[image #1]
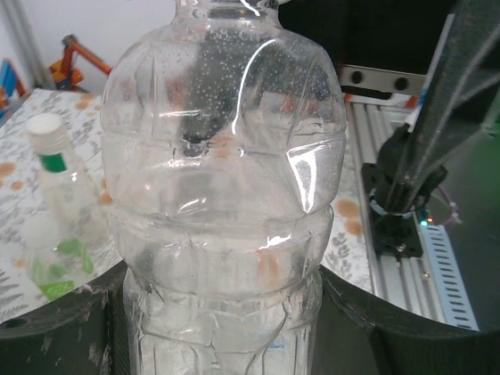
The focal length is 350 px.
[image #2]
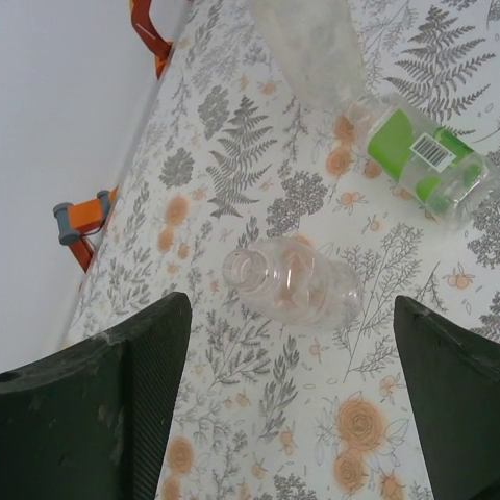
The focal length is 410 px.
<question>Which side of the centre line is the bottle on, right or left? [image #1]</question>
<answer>left</answer>
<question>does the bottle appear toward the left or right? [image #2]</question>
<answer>right</answer>
